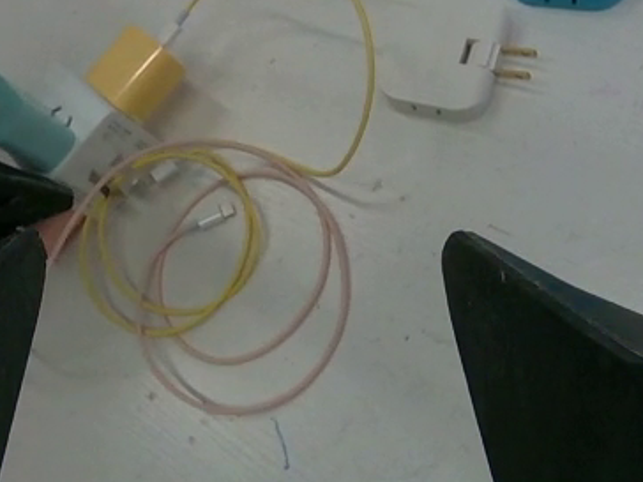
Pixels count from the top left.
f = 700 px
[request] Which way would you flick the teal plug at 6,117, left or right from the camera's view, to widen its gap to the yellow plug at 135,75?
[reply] Left.
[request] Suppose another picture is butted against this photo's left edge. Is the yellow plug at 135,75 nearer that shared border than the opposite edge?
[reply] Yes.
